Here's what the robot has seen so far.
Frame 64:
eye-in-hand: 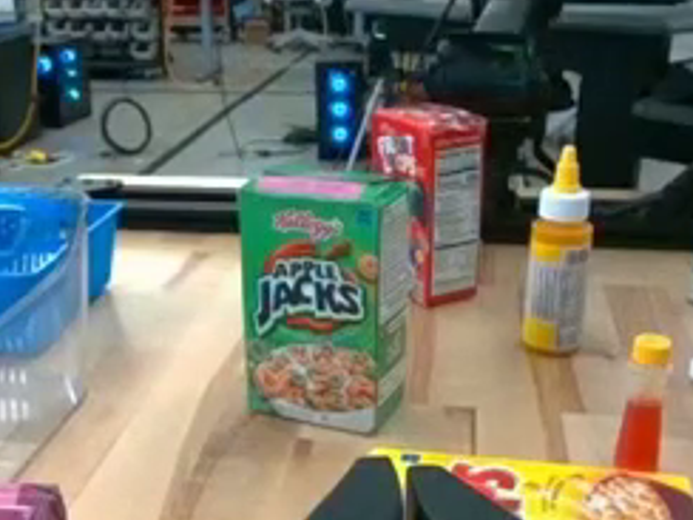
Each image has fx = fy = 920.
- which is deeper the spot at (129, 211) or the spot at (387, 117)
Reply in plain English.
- Of the two, the spot at (129, 211) and the spot at (387, 117), the farther is the spot at (129, 211).
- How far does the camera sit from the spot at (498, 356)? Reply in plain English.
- The depth of the spot at (498, 356) is 56.6 centimeters.
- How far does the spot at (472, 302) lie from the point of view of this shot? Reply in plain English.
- The spot at (472, 302) sits 63.2 centimeters from the camera.
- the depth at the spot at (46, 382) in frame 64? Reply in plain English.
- The distance from the camera to the spot at (46, 382) in frame 64 is 49.3 centimeters.
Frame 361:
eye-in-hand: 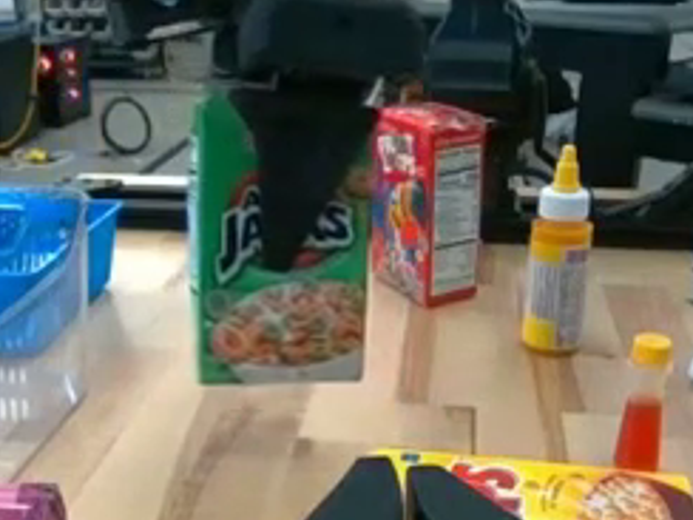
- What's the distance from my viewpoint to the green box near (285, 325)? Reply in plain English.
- The picture puts the green box near (285, 325) at a depth of 38.2 centimeters.
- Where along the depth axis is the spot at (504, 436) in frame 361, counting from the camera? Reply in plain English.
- The spot at (504, 436) in frame 361 sits 48.4 centimeters from the camera.
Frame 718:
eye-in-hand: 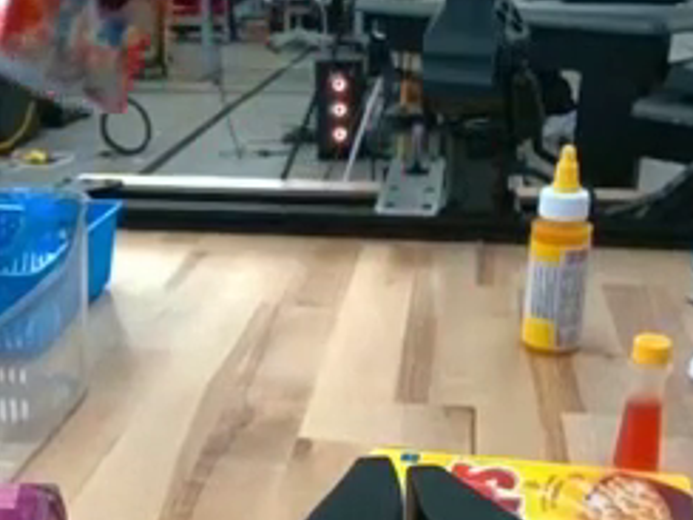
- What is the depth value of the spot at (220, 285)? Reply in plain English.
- The distance between the lens and the spot at (220, 285) is 65.5 centimeters.
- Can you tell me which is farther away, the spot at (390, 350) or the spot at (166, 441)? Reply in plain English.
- Between the spot at (390, 350) and the spot at (166, 441), the object deeper in the scene is the spot at (390, 350).
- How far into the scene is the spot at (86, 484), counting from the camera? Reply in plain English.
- The spot at (86, 484) appears at a camera distance of 44.2 centimeters.
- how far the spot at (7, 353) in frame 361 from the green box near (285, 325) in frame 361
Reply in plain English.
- The 3D distance between the spot at (7, 353) in frame 361 and the green box near (285, 325) in frame 361 comes to 17.8 centimeters.
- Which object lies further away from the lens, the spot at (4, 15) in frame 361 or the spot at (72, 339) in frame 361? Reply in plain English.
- Of the spot at (4, 15) in frame 361 and the spot at (72, 339) in frame 361, the one sitting further away is the spot at (4, 15) in frame 361.
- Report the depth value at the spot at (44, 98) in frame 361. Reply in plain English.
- The distance between the lens and the spot at (44, 98) in frame 361 is 367.5 centimeters.
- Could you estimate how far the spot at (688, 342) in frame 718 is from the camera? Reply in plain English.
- The spot at (688, 342) in frame 718 appears at a camera distance of 57.8 centimeters.
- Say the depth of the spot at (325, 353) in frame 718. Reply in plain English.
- The picture puts the spot at (325, 353) in frame 718 at a depth of 56.4 centimeters.
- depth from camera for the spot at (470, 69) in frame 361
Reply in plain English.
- The spot at (470, 69) in frame 361 appears at a camera distance of 71.6 centimeters.
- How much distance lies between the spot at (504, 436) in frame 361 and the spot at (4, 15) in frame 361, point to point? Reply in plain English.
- Measured in 3D, the distance from the spot at (504, 436) in frame 361 to the spot at (4, 15) in frame 361 is 382.6 centimeters.
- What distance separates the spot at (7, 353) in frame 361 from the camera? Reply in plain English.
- Looking through the camera, the spot at (7, 353) in frame 361 is about 47.2 centimeters away.
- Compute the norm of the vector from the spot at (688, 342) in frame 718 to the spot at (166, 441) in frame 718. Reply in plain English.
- The estimated distance from the spot at (166, 441) in frame 718 to the spot at (688, 342) in frame 718 is 32.8 centimeters.
